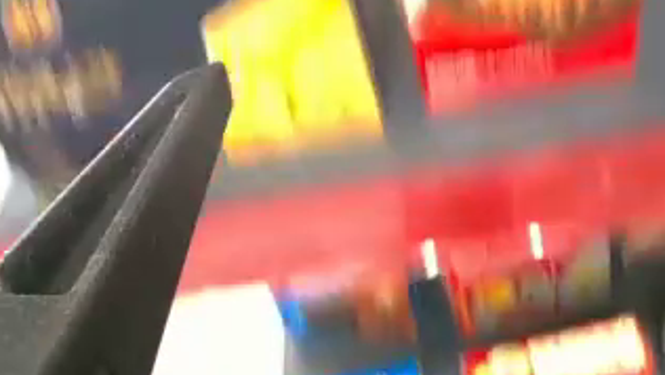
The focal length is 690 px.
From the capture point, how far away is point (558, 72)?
0.290 m

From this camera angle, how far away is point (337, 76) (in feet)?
0.913

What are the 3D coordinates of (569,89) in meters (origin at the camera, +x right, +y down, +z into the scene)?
(0.101, -0.042, 0.290)

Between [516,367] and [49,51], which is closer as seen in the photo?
[49,51]

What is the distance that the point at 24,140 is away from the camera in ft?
1.001

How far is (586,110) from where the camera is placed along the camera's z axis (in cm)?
28.4

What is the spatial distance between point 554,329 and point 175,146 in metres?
0.545

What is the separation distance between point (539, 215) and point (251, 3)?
14.4cm

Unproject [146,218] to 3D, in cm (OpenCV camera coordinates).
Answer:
(-2.4, 0.4, 9.8)

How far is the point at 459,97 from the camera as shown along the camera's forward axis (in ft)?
0.978

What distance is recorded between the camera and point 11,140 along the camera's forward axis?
306 millimetres

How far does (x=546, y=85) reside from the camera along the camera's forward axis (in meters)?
0.294

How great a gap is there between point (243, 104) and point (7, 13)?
0.085 m

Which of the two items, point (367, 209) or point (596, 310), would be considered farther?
point (596, 310)

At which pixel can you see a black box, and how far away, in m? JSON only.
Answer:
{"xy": [129, 62], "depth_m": 0.272}

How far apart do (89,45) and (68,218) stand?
18.8cm

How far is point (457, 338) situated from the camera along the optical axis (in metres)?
0.619
